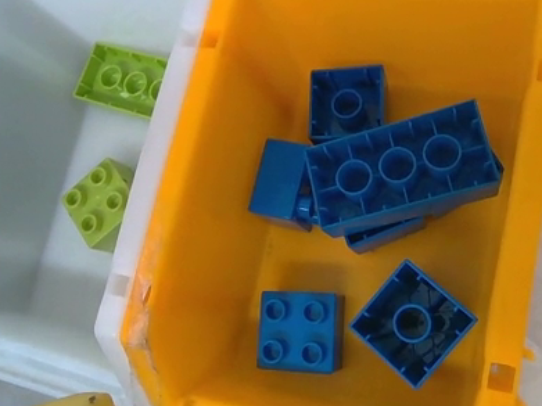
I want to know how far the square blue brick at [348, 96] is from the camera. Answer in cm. approx. 23.0 cm
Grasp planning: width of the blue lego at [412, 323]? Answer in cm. approx. 3.1 cm
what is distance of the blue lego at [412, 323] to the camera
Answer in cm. approx. 19.0 cm
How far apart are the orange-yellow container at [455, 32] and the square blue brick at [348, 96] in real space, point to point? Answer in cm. approx. 5.3 cm
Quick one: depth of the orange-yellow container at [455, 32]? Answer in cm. approx. 19.5 cm
